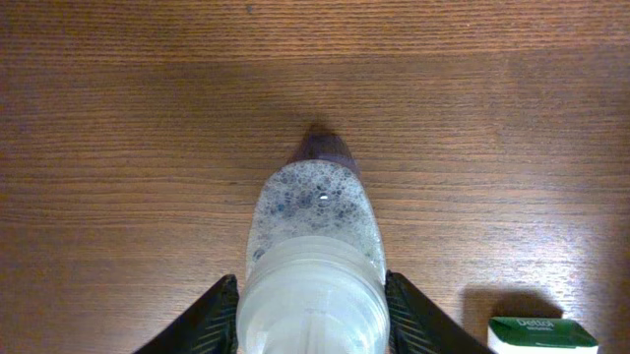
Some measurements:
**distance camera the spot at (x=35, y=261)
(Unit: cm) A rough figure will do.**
23 cm

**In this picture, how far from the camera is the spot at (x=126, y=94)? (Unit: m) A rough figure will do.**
0.20 m

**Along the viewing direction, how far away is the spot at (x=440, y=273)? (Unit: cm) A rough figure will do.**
21 cm

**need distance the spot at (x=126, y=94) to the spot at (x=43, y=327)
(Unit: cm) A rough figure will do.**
20 cm

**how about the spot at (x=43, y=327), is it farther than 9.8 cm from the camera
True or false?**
true

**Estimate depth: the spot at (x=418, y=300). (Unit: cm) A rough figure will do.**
7 cm

